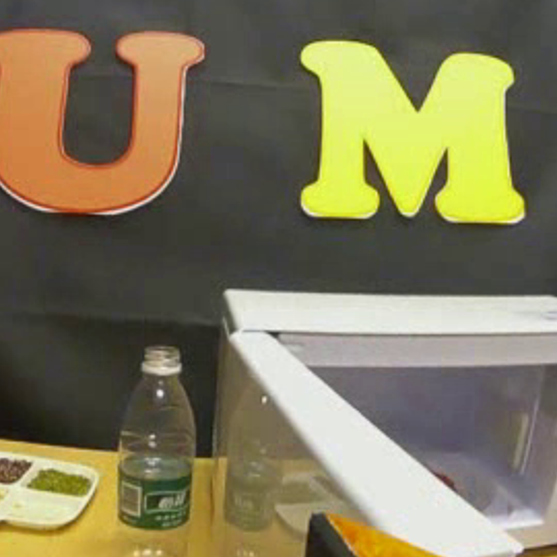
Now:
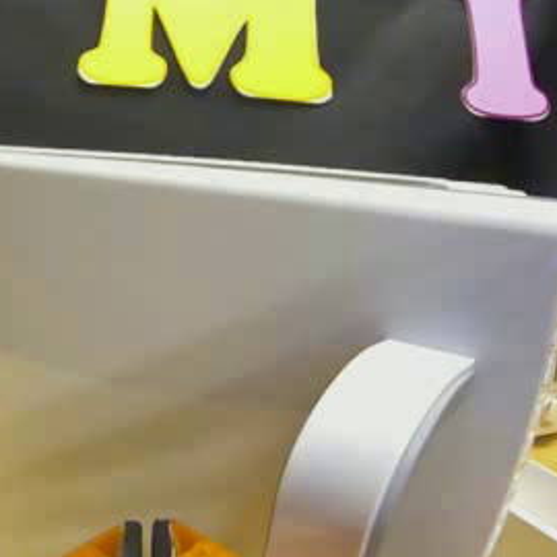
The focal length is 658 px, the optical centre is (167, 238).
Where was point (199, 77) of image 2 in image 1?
[408, 205]
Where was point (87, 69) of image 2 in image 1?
[309, 202]
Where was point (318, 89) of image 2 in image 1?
[513, 210]
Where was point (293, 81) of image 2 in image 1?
[491, 204]
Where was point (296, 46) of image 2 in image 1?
[491, 169]
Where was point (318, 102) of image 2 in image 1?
[513, 222]
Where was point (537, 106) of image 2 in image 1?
out of view
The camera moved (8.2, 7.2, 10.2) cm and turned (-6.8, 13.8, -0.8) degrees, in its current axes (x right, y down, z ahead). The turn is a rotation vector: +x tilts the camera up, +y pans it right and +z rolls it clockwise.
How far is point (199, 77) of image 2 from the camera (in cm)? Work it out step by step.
In image 1: (408, 205)
Lens distortion: too large to triangulate
Depth by eye ≈ 81.3 cm
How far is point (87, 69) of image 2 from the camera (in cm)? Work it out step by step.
In image 1: (309, 202)
Lens distortion: too large to triangulate
Depth by eye ≈ 78.0 cm
